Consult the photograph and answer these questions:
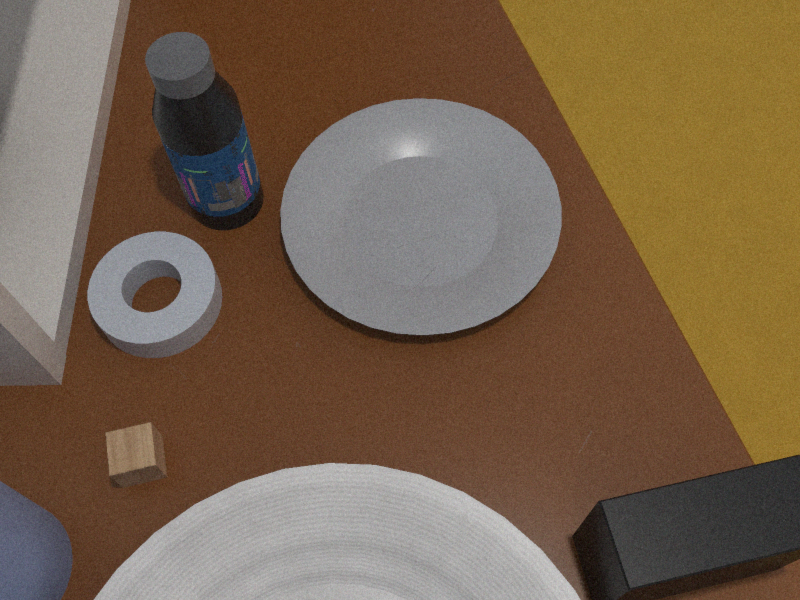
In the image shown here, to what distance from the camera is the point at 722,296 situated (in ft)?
4.23

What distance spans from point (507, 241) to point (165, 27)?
277 millimetres

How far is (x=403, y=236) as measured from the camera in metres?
0.49

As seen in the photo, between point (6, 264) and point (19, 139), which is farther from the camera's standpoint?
point (19, 139)

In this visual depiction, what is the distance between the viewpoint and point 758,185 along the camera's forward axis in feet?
4.53

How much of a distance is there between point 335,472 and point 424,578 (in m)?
0.06

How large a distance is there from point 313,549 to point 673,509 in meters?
0.17

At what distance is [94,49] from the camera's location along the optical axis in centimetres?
54.1

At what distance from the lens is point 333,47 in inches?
22.09

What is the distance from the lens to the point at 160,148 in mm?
526

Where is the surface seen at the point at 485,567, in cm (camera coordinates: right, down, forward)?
(3.9, 12.3, 39.6)

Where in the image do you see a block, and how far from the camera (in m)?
(136, 455), 0.414 m

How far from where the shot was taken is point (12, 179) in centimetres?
49.6

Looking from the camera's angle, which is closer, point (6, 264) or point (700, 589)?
point (700, 589)

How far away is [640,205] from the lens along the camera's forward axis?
136.5cm

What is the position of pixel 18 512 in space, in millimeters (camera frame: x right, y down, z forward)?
(-161, 90, 363)

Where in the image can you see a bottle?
(203, 132)

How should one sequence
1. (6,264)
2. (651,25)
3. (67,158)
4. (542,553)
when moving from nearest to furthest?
1. (542,553)
2. (6,264)
3. (67,158)
4. (651,25)

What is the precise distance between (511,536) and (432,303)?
13.0cm
